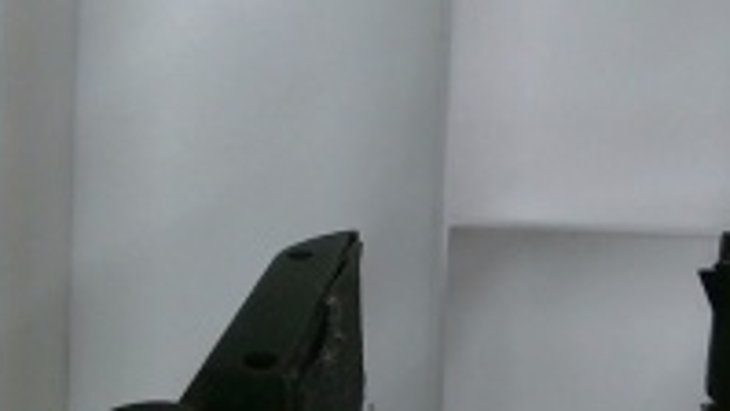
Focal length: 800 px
Which is further into the scene, the spot at (346, 317) or the white divided tray at (247, 38)? Answer in JSON.
Answer: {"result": "white divided tray at (247, 38)"}
Camera distance of the spot at (387, 115), in cm? A rough figure will do. Answer in JSON.
Answer: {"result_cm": 16}
Given 20 cm, is the spot at (434, 75) nearer the camera than that? Answer in JSON.
Answer: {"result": true}
What distance separates the spot at (122, 45) from the camera, in cm? A rough figure will do. Answer in JSON.
Answer: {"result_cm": 17}
The white divided tray at (247, 38) to the spot at (486, 277), how far, in cm? A rough figure will do. Answer in JSON.
Answer: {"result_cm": 7}
What's the range from the camera to the spot at (71, 86), in cm? A rough figure will do. Answer in JSON.
Answer: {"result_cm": 17}
What distance separates the spot at (588, 262) from the camera, in cm? A rough figure will do. Answer in JSON.
Answer: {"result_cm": 16}
